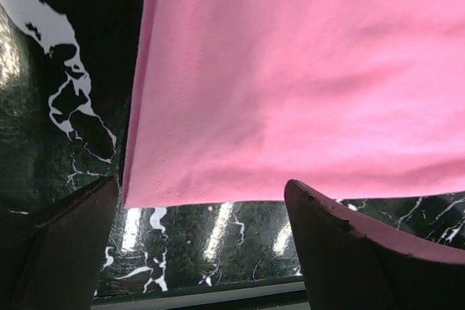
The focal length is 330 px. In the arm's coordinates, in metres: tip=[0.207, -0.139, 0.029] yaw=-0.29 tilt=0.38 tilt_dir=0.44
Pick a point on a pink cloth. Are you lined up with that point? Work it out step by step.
Pink cloth: pixel (310, 63)
Where the gripper would land: (190, 165)
Gap right in the picture ≈ 0.058 m
Gap up in the picture ≈ 0.047 m
Picture right, in the arm's axes = (cos(yaw), sin(yaw)) = (cos(-0.29), sin(-0.29)) = (0.958, -0.286)
Picture up, in the arm's axes = (-sin(yaw), cos(yaw)) = (0.286, 0.958)
Move = gap right * picture right + gap up * picture up = 0.058 * (0.958, -0.286) + 0.047 * (0.286, 0.958) = (0.069, 0.028) m
New position = tip + move = (0.207, -0.139) + (0.069, 0.028) = (0.276, -0.111) m
Length of the move = sqrt(0.069^2 + 0.028^2) = 0.074 m
Lined up (within 0.02 m)? 0.074 >= 0.02, so no
